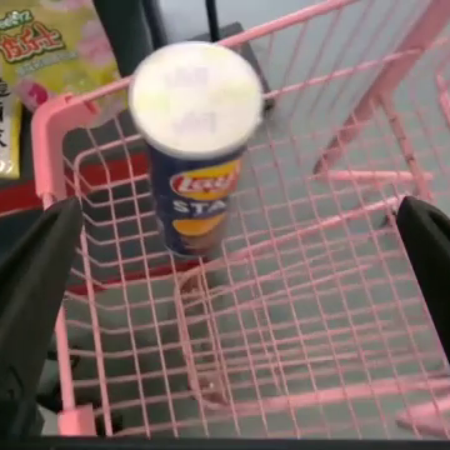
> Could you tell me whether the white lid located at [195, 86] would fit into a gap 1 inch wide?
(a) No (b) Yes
a
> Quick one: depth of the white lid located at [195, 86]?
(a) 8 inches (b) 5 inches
a
